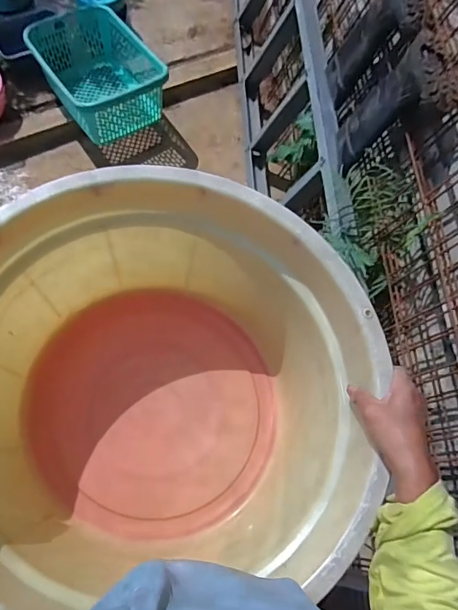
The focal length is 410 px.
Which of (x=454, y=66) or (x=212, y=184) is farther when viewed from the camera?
(x=454, y=66)

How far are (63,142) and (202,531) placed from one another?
1.81 meters

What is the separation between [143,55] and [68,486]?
1.83 metres

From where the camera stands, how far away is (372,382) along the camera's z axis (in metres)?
0.49

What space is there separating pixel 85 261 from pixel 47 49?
177.8 cm

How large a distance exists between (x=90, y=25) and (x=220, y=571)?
2282mm

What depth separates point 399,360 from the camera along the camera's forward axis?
3.902ft

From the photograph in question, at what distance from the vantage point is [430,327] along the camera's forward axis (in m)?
1.13

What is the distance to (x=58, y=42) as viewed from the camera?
6.382 ft

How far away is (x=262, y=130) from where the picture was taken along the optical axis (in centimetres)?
182.9

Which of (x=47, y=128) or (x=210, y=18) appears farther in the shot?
(x=210, y=18)

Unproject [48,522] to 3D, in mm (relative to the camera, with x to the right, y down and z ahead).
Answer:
(-250, 305, 509)

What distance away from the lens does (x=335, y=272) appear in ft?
1.69

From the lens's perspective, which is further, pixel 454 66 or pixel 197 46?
pixel 197 46

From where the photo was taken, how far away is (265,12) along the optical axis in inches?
86.11

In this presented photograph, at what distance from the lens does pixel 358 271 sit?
120.1 centimetres

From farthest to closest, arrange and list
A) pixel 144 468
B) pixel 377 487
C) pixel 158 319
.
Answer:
pixel 158 319 → pixel 144 468 → pixel 377 487

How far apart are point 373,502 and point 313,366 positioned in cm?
20.7

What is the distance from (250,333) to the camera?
2.300 ft

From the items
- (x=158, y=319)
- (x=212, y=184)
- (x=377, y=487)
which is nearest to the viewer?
(x=377, y=487)

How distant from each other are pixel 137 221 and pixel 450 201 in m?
0.88

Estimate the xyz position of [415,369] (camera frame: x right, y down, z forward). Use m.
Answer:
(0.499, 0.190, 1.130)

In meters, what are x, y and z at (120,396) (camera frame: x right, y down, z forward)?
(-0.184, 0.161, 0.662)
